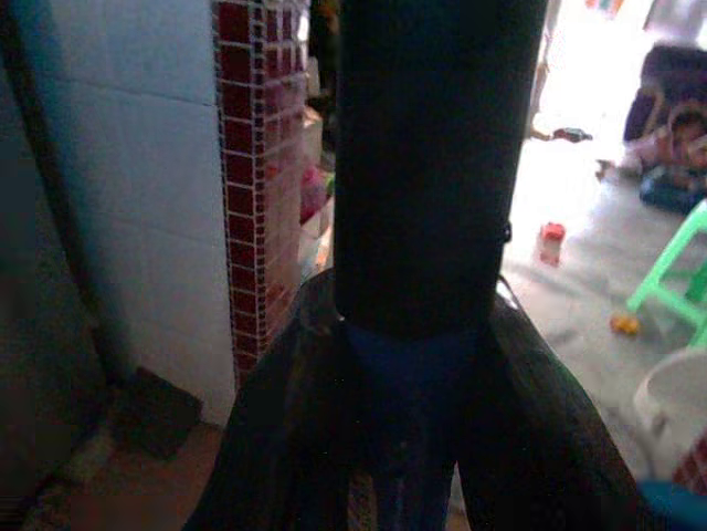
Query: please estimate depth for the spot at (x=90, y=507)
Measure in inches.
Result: Seen from the camera, the spot at (x=90, y=507) lies at a depth of 34.0 in.
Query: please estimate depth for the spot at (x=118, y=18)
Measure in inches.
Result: Seen from the camera, the spot at (x=118, y=18) lies at a depth of 24.3 in.
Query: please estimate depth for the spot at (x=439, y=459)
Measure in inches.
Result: Seen from the camera, the spot at (x=439, y=459) lies at a depth of 3.0 in.
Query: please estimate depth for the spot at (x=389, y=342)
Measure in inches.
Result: Seen from the camera, the spot at (x=389, y=342) lies at a depth of 2.6 in.
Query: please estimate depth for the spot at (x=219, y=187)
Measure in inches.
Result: Seen from the camera, the spot at (x=219, y=187) lies at a depth of 27.6 in.
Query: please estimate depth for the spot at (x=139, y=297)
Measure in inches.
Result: Seen from the camera, the spot at (x=139, y=297) lies at a depth of 35.2 in.
